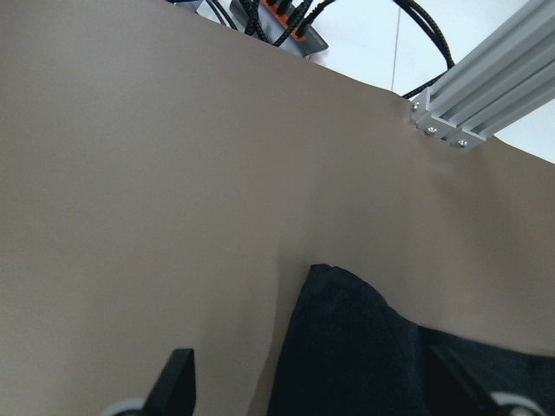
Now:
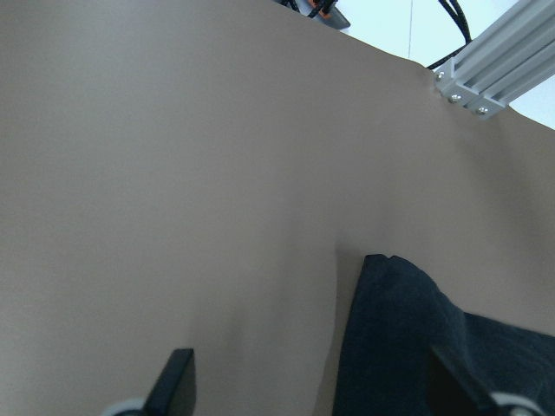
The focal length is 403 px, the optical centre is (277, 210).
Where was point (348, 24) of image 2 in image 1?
[325, 46]
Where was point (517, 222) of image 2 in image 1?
[498, 265]
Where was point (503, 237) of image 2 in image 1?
[482, 283]
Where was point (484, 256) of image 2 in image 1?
[459, 306]
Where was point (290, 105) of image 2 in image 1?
[246, 141]
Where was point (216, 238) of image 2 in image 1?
[149, 295]
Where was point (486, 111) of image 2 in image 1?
[465, 144]
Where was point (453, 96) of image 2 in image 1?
[430, 129]
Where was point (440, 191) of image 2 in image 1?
[411, 233]
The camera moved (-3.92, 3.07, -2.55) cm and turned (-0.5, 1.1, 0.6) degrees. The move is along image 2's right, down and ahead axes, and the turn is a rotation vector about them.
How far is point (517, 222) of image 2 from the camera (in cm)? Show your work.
Same point in image 1: (498, 265)
Lens distortion: small
With the camera's turn undone = (498, 265) rotated by (0.5, -1.1, -0.6) degrees = (488, 259)
Parallax in y = 259 − 222 = 37 px
Pixels from centre = 259 − 210 = 49 px
Depth = (focal length × move down − pixels from centre × move ahead) ÷ parallax = (403 × 3.07 − 49 × (-2.55)) ÷ 37 = (1237.21 − (-124.95)) ÷ 37 = 1362.16 ÷ 37 = 36.8 cm
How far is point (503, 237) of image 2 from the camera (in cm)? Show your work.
Same point in image 1: (482, 283)
Lens distortion: small
With the camera's turn undone = (482, 283) rotated by (0.5, -1.1, -0.6) degrees = (473, 277)
Parallax in y = 277 − 237 = 40 px
Pixels from centre = 277 − 210 = 67 px
Depth = (focal length × move down − pixels from centre × move ahead) ÷ parallax = (403 × 3.07 − 67 × (-2.55)) ÷ 40 = (1237.21 − (-170.85)) ÷ 40 = 1408.06 ÷ 40 = 35.2 cm
